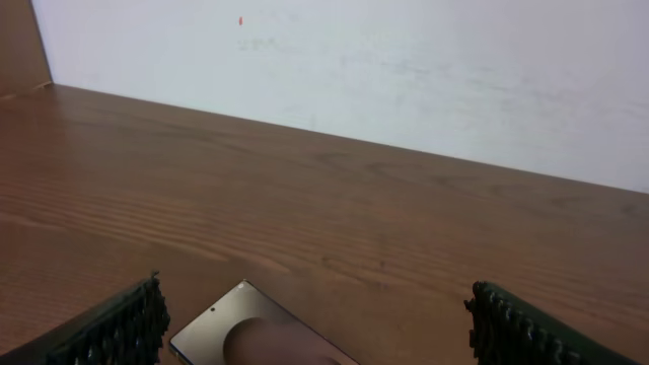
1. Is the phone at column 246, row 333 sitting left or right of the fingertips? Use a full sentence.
Aligning the TCP with the phone at column 246, row 333 requires a shift to the left.
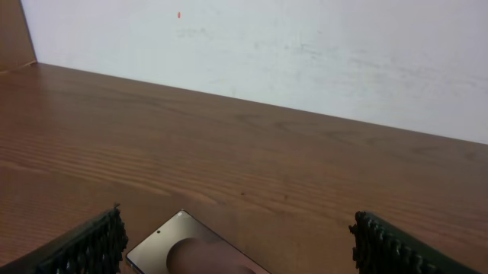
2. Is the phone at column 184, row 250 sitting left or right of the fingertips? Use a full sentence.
Aligning the TCP with the phone at column 184, row 250 requires a shift to the left.
